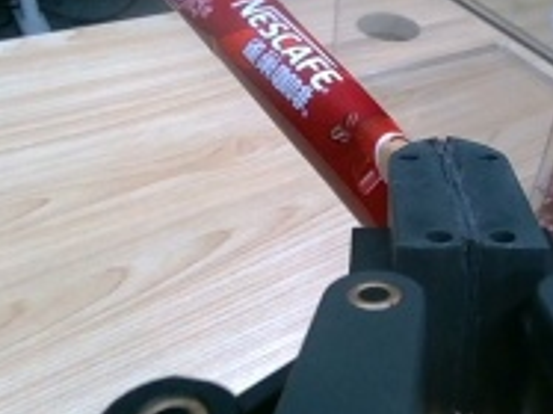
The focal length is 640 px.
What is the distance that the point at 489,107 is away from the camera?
0.906ft

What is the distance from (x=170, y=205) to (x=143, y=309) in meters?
0.064

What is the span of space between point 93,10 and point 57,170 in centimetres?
155.7

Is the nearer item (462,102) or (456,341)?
(456,341)

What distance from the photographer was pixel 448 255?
0.077 meters

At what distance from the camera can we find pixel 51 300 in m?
0.288

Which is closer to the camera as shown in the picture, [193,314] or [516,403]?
[516,403]

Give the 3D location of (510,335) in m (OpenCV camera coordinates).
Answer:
(0.029, 0.016, 0.078)

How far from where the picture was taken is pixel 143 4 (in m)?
1.818

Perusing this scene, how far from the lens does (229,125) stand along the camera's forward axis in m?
0.382

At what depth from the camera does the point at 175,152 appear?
363mm

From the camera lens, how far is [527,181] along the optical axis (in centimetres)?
26.5

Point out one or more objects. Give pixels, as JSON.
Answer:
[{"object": "packet", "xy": [288, 75]}]

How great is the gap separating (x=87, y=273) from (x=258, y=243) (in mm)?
75

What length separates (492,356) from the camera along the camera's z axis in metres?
0.079

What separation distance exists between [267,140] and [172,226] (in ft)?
0.270

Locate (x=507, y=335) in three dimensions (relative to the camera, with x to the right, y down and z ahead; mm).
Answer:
(29, 16, 78)

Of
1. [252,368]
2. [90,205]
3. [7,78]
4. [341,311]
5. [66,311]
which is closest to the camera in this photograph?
[341,311]
